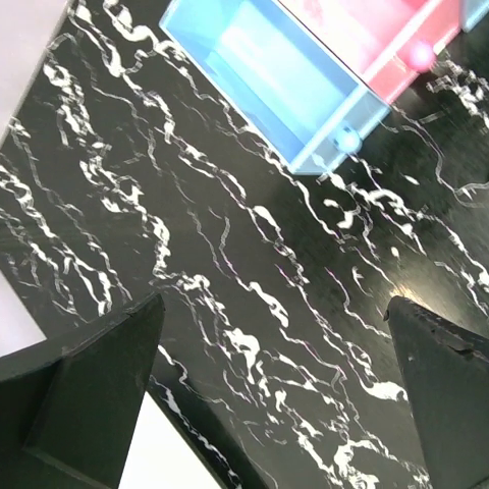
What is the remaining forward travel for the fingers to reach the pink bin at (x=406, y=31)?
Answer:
Something like 171mm.
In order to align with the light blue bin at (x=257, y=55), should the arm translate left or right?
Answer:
Confirmed: left.
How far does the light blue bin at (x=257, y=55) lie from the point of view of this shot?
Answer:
Roughly 354mm.
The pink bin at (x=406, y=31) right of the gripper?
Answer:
Yes
